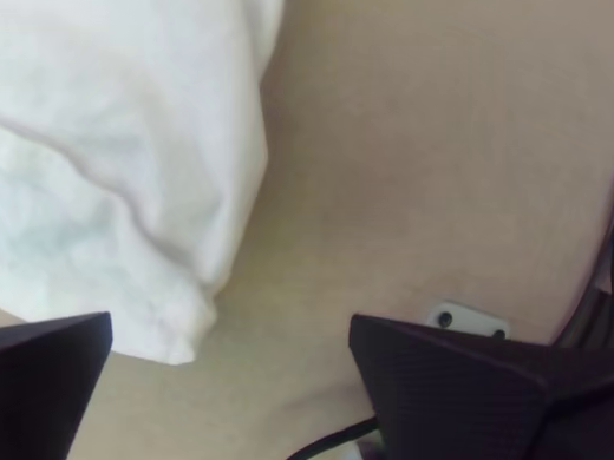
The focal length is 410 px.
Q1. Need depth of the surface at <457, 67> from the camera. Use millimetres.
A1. approximately 164 mm

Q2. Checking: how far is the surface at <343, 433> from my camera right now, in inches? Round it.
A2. approximately 7 in

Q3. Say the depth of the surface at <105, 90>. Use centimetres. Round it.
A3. approximately 14 cm

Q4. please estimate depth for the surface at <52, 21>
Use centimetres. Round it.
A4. approximately 13 cm

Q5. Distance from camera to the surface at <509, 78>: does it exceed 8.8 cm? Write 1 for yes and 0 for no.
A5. 1

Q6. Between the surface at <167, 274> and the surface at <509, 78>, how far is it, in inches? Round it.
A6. approximately 7 in

